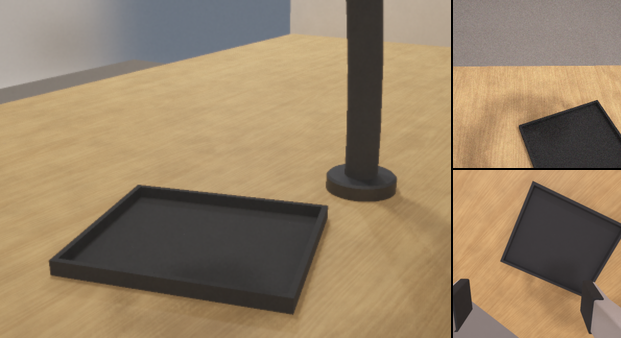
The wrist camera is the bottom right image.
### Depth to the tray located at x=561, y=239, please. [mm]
415 mm

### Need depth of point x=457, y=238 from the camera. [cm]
43 cm

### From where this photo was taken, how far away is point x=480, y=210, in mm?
408 mm

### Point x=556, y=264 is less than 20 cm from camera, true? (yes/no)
no

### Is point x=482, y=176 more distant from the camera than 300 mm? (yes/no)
yes

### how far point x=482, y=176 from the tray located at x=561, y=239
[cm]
23 cm

